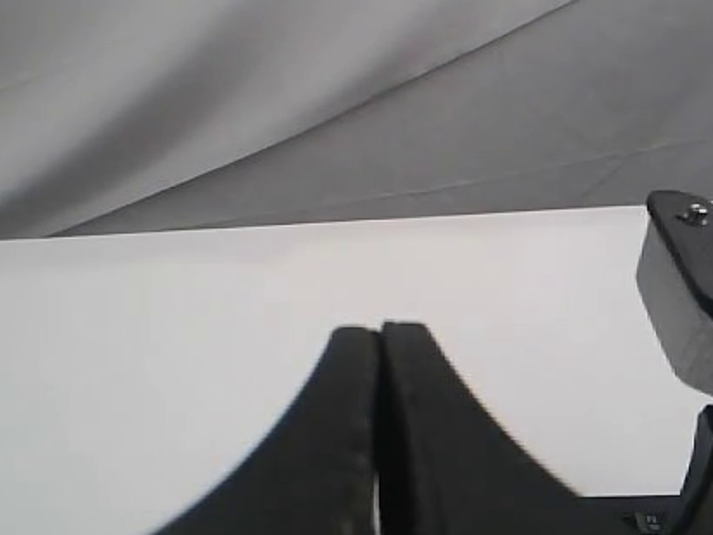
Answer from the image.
[request] Which lies at the greater depth: the point at (x=431, y=52) or the point at (x=68, y=485)?
[reply] Of the point at (x=431, y=52) and the point at (x=68, y=485), the one farther from the camera is the point at (x=431, y=52).
[request] Tell me the distance between the camera and the point at (x=464, y=534).
[reply] The z-distance from the camera to the point at (x=464, y=534) is 0.067 metres.
[request] Measure the point at (x=464, y=534) to the point at (x=431, y=52), straight line.
[reply] The point at (x=464, y=534) and the point at (x=431, y=52) are 0.659 metres apart.
[request] Determine whether the point at (x=592, y=335) is located at a distance greater than 0.9 metres from the camera.
[reply] No
